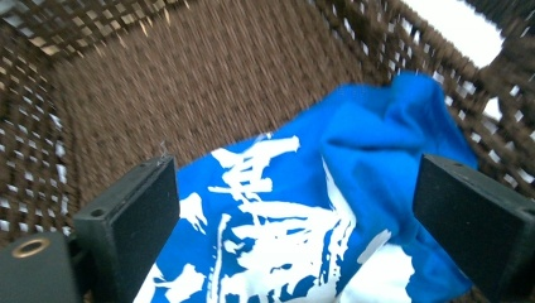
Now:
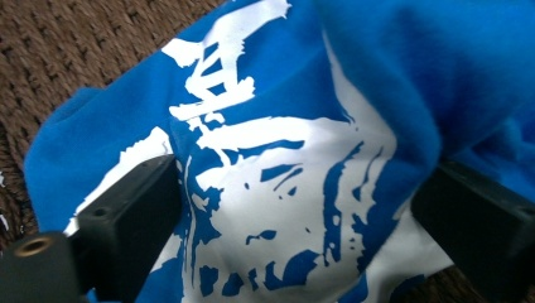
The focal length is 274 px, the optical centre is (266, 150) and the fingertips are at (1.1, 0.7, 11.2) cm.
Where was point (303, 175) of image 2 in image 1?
[311, 233]
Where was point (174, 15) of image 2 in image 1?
[221, 134]
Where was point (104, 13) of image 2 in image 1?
[174, 127]
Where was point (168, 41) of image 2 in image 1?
[215, 149]
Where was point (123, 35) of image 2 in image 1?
[184, 142]
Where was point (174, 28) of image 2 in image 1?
[220, 141]
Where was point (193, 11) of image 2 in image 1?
[234, 134]
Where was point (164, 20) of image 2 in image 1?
[214, 136]
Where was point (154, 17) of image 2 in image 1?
[208, 134]
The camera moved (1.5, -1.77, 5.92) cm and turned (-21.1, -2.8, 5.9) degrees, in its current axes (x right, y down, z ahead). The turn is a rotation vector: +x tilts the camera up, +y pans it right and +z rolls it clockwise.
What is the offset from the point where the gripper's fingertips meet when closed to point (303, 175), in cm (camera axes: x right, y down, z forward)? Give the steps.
Same point in image 1: (311, 233)
Lens distortion: small
With the camera's turn undone = (311, 233) rotated by (21.1, 2.8, -5.9) degrees = (326, 125)
Disparity in y = 125 - 175 = -50 px
Pixels from centre = 125 - 150 = -25 px
Depth = (focal length * move down - pixels from centre * move ahead) / disparity = (274 * (-1.77) - (-25) * 5.92) / (-50) = (-484.98 - (-148)) / (-50) = -336.98 / (-50) = 6.7 cm
Right of the camera = (x - centre x) * depth / focal length = (303 - 266) * 6.7 / 274 = 0.9 cm
Down from the camera = (y - centre y) * depth / focal length = (175 - 150) * 6.7 / 274 = 0.6 cm
Offset = (right, down, depth) - fingertips = (0.9, 0.6, 6.7) - (1.1, 0.7, 11.2) = (-0.2, -0.1, -4.5) cm
Between the fingers? maybe
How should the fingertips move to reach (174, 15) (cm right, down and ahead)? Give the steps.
Same point in image 1: (221, 134)
Lens distortion: small
With the camera's turn undone = (221, 134) rotated by (21.1, 2.8, -5.9) degrees = (224, 31)
Disparity in x = 224 - 174 = 50 px
Pixels from centre = 224 - 266 = -42 px
Depth = (focal length * move right - pixels from centre * move ahead) / disparity = (274 * 1.5 - (-42) * 5.92) / 50 = (411 - (-248.64)) / 50 = 659.64 / 50 = 13.2 cm
Right of the camera = (x - centre x) * depth / focal length = (174 - 266) * 13.2 / 274 = -4.4 cm
Down from the camera = (y - centre y) * depth / focal length = (15 - 150) * 13.2 / 274 = -6.5 cm
Offset = (right, down, depth) - fingertips = (-4.4, -6.5, 13.2) - (1.1, 0.7, 11.2) = (-5.5, -7.2, 2.0) cm
Between the fingers? no
